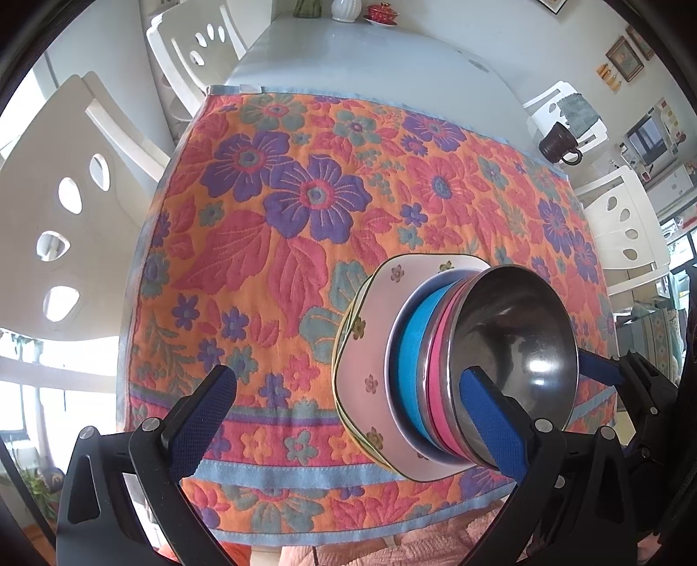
Does the spot at pixel column 216, row 380 appear closer to the camera than the spot at pixel column 562, row 216 in this picture? Return JSON. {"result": true}
Taking 44 centimetres as the threshold, is the spot at pixel column 365, row 184 beyond it from the camera? Return JSON. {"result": false}
What's the z-distance of the spot at pixel column 173, row 207 from the camera, in centimetres? Return JSON. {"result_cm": 22.7}
Give the depth of the spot at pixel column 458, row 438 relative to the camera. Measure in centimetres. Return JSON. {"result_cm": 10.7}
Estimate how far from the lens the spot at pixel column 306, row 402 is. Measure in centimetres. Return JSON. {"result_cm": 20.3}
The spot at pixel column 306, row 402 and the spot at pixel column 173, row 207: distance, in centimetres? Return JSON. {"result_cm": 23.2}
Could you estimate how far the spot at pixel column 361, row 158 is from the camera, in centimetres? Return JSON. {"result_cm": 29.6}
